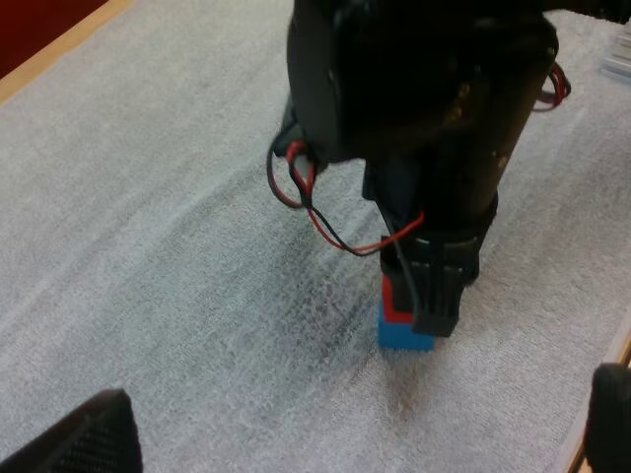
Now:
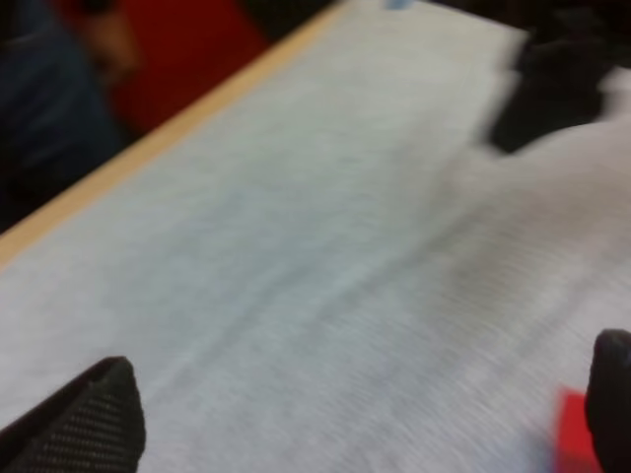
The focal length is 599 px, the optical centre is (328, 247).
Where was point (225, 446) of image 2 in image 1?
[87, 341]
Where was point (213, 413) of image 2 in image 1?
[73, 314]
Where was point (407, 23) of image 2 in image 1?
out of view
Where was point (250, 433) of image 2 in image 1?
[111, 325]
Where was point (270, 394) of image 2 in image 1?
[128, 289]
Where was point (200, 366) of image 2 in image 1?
[56, 275]
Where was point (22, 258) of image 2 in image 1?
out of view
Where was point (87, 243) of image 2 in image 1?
out of view
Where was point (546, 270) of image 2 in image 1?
hidden
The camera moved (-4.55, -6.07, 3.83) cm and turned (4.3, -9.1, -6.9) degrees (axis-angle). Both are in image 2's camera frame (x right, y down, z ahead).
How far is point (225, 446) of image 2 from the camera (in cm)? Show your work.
In image 1: (87, 341)
Lens distortion: small
With the camera's turn undone = (87, 341) rotated by (-4.3, 9.1, 6.9) degrees = (178, 359)
Shift in y = 359 - 446 = -87 px
Pixels from centre = 359 - 247 = 112 px
Depth = (focal length * move down - pixels from centre * move ahead) / shift = (599 * (-6.07) - 112 * 3.83) / (-87) = (-3635.93 - 428.96) / (-87) = -4064.89 / (-87) = 46.7 cm
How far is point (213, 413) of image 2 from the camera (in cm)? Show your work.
In image 1: (73, 314)
Lens distortion: small
With the camera's turn undone = (73, 314) rotated by (-4.3, 9.1, 6.9) degrees = (169, 331)
Shift in y = 331 - 413 = -82 px
Pixels from centre = 331 - 247 = 84 px
Depth = (focal length * move down - pixels from centre * move ahead) / shift = (599 * (-6.07) - 84 * 3.83) / (-82) = (-3635.93 - 321.72) / (-82) = -3957.65 / (-82) = 48.3 cm
